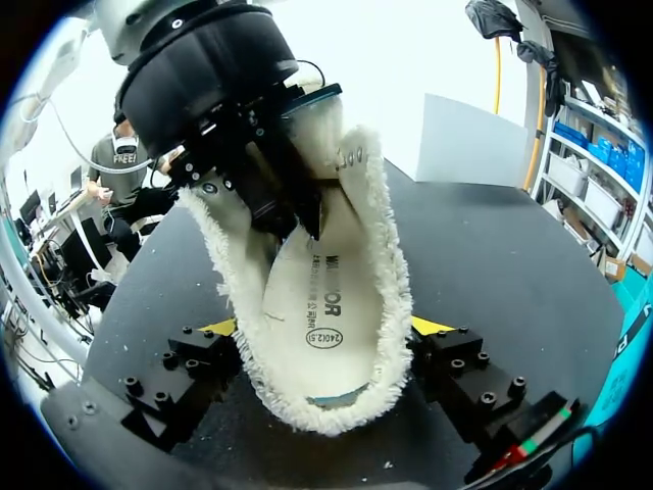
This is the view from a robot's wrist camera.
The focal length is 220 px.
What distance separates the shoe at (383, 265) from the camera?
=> ~9.3 centimeters
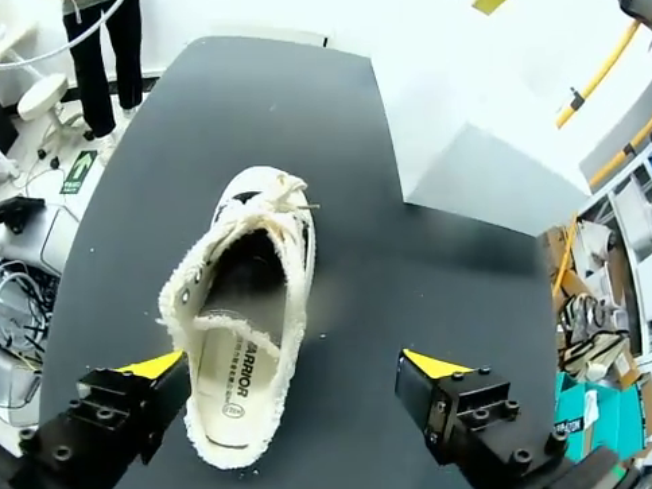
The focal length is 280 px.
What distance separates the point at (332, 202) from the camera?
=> ~31.9 centimeters
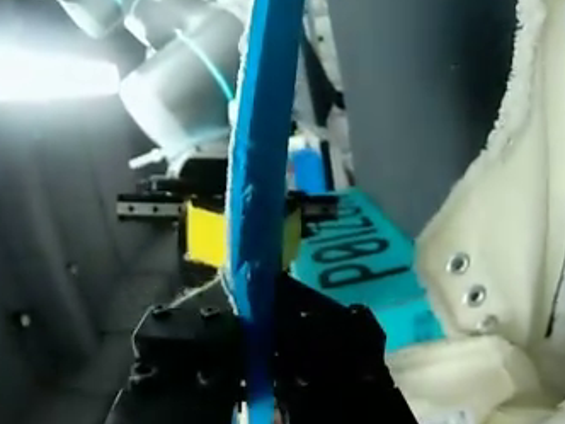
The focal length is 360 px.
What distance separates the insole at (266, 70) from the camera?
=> ~6.3 centimeters
